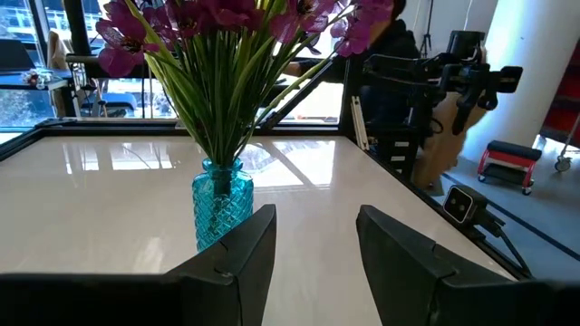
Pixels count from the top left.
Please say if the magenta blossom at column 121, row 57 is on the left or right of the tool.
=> left
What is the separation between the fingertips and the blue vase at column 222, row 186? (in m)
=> 0.161 m
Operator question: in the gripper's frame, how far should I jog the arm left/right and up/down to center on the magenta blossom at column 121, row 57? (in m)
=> left by 0.111 m, up by 0.057 m
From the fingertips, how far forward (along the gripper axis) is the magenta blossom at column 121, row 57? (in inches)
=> 3.4 in
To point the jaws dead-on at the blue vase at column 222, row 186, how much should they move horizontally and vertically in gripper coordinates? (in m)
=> left by 0.071 m, down by 0.048 m
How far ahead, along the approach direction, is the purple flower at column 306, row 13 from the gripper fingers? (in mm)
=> 104 mm
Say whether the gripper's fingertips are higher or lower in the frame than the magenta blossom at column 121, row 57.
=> lower
